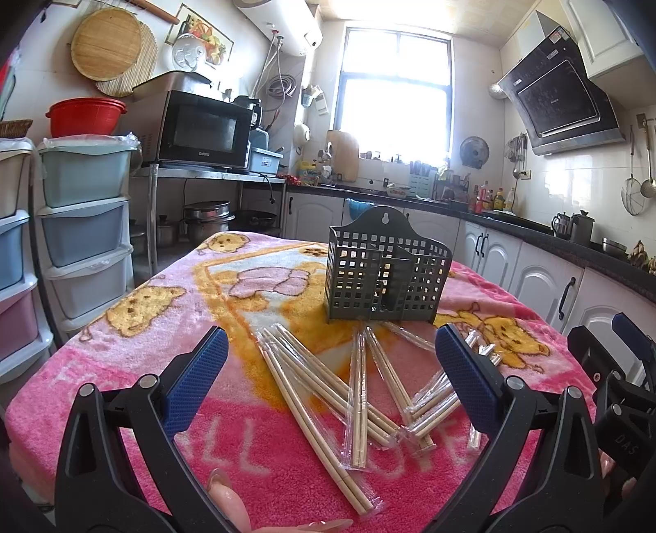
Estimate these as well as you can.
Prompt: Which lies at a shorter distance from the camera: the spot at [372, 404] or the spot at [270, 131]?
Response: the spot at [372, 404]

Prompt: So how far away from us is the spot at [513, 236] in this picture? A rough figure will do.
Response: 3 ft

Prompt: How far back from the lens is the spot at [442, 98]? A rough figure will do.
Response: 6 ft

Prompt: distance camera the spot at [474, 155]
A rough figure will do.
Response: 6 ft

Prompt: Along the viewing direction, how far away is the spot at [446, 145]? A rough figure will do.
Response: 7 ft

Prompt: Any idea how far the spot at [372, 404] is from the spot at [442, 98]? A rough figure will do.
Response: 9 ft

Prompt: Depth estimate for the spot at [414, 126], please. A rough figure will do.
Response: 7 ft

